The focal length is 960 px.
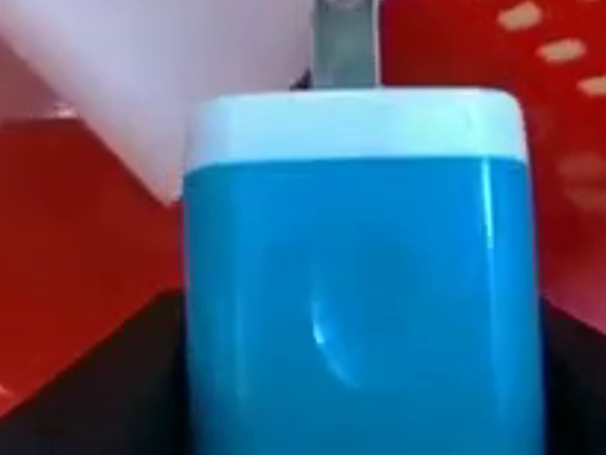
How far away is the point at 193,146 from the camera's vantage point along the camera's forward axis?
0.090 meters

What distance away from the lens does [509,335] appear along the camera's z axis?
8.4 centimetres

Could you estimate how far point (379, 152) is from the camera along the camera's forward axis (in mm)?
86

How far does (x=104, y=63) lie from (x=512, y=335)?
0.059 m

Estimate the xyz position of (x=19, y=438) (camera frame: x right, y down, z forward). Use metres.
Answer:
(-0.021, 0.016, 0.071)

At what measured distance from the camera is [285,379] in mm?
84

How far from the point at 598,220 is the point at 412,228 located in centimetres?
6.4

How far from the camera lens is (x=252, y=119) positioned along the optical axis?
0.087 metres

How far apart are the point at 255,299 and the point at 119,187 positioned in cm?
6.5

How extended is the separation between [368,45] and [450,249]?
25 mm

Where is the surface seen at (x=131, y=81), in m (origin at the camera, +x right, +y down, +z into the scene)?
(-0.021, -0.018, 0.114)

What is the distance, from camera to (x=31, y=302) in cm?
14.8

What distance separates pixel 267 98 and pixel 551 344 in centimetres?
3.6

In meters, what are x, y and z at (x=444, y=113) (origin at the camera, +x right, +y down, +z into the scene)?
(0.013, -0.010, 0.086)

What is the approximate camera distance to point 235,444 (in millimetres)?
84

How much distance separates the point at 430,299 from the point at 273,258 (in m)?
0.014

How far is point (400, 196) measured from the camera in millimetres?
85

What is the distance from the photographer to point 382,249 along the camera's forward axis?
0.085m
